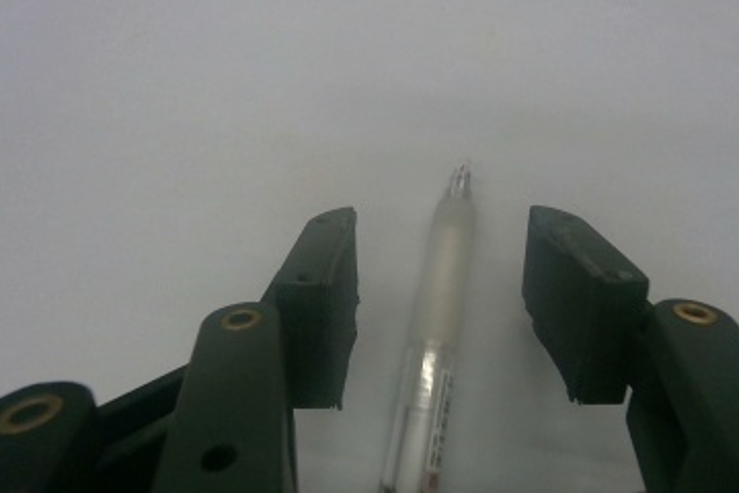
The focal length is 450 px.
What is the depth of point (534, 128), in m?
0.143
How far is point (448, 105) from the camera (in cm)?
15.0
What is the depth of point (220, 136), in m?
0.152
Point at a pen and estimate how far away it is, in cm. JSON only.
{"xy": [411, 469], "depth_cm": 9.2}
